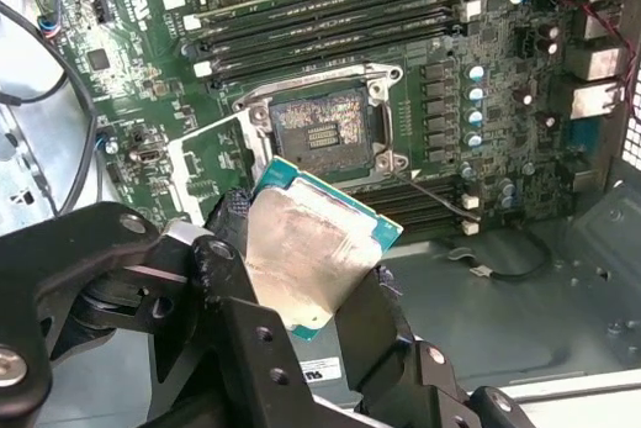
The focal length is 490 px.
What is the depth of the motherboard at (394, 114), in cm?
29.2
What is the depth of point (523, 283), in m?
0.299
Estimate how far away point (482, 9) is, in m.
0.265
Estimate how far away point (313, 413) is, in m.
0.075
